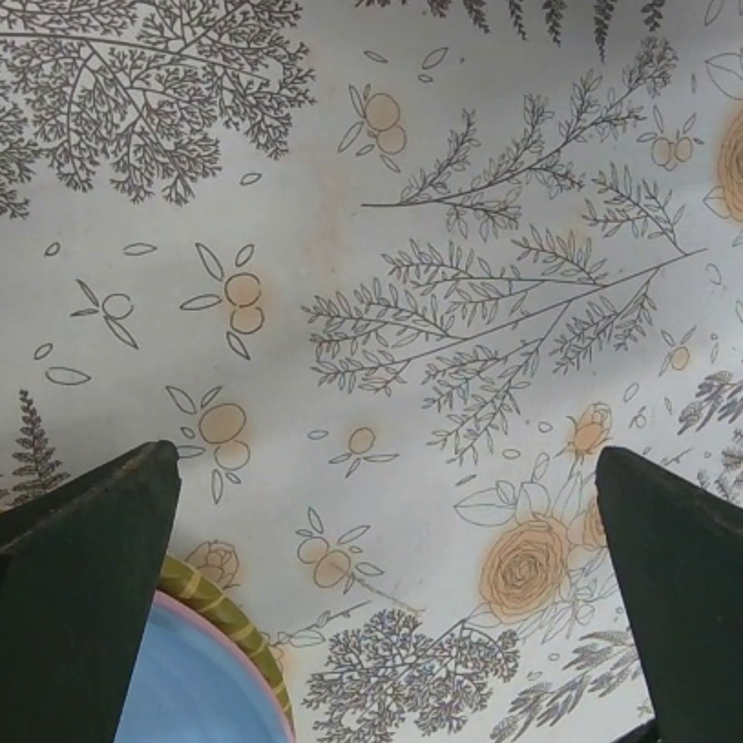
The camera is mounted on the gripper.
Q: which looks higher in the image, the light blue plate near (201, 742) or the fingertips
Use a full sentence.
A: The fingertips are higher in the image.
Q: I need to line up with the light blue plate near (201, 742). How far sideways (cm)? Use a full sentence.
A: The side offset from the fingertips to the light blue plate works out to 4.8 cm left.
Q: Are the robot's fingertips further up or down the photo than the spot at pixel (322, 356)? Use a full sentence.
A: The robot's fingertips are further down in the photo.
